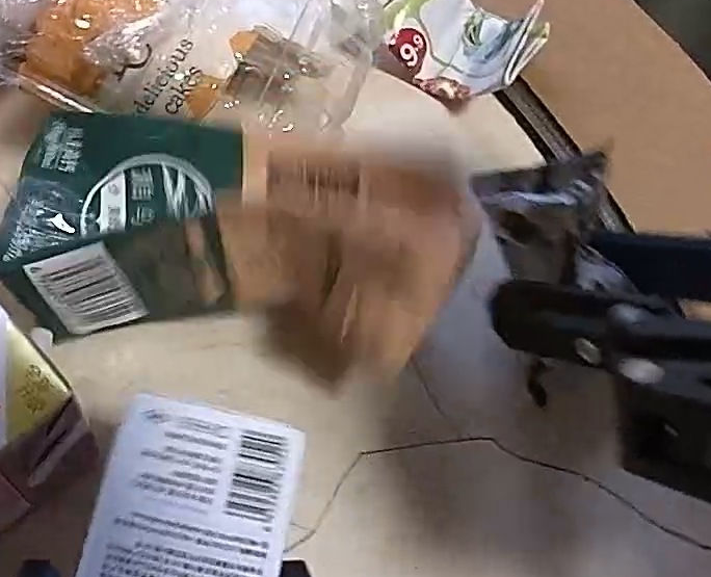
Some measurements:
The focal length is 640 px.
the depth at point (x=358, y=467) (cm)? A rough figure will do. Point (x=358, y=467) appears at a camera distance of 18 centimeters.
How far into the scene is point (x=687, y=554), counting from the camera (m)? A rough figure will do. Seen from the camera, point (x=687, y=554) lies at a depth of 0.19 meters.
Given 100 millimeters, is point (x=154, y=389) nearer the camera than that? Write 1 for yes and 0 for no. 0
